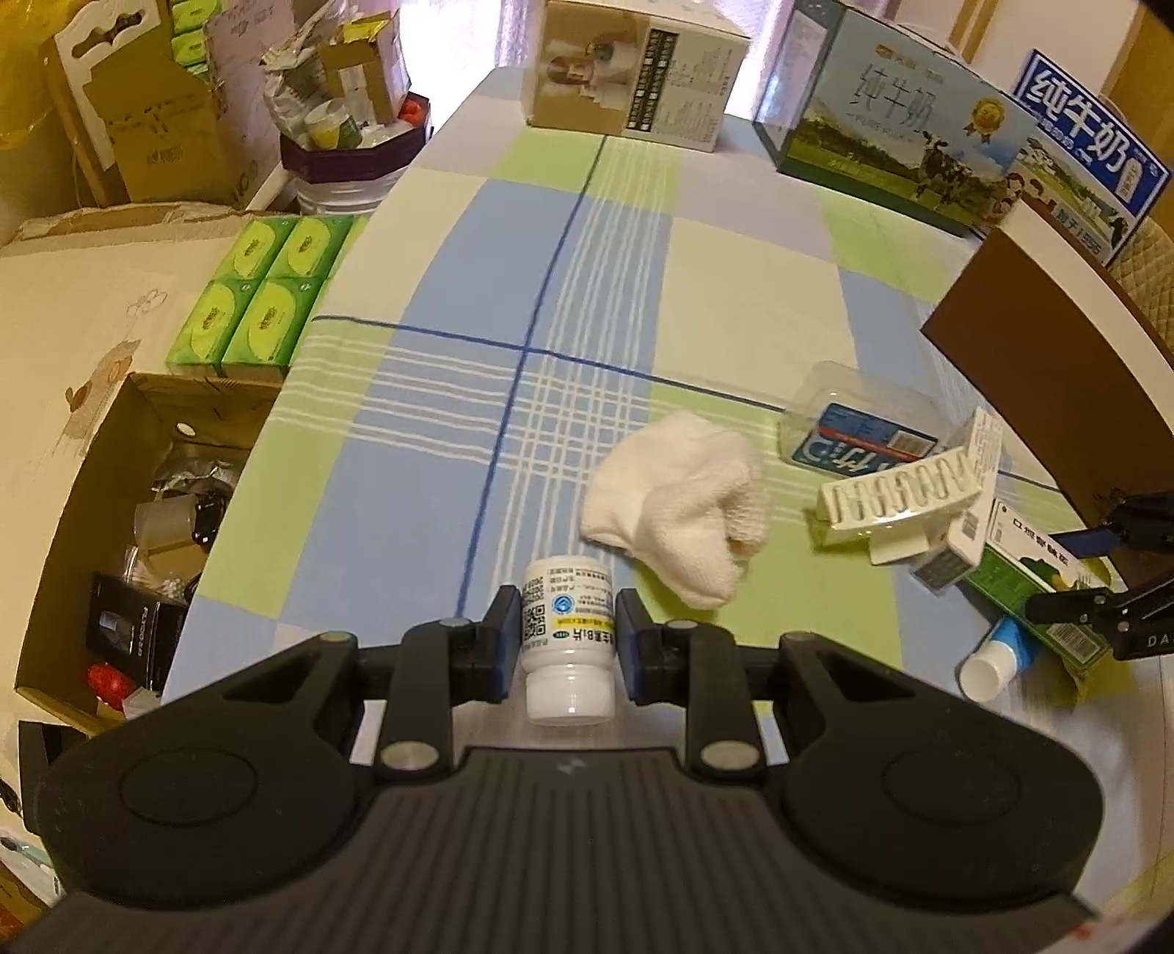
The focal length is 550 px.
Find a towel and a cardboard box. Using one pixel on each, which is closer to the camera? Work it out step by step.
Towel: pixel (682, 507), depth ~ 20.0 cm
Cardboard box: pixel (638, 74), depth ~ 39.1 cm
Depths: 20.0 < 39.1
Closer to the camera: towel
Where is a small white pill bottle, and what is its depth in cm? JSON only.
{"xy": [567, 639], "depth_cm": 13.5}
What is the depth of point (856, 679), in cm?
8.0
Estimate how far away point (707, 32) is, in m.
0.351
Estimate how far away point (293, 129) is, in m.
0.742
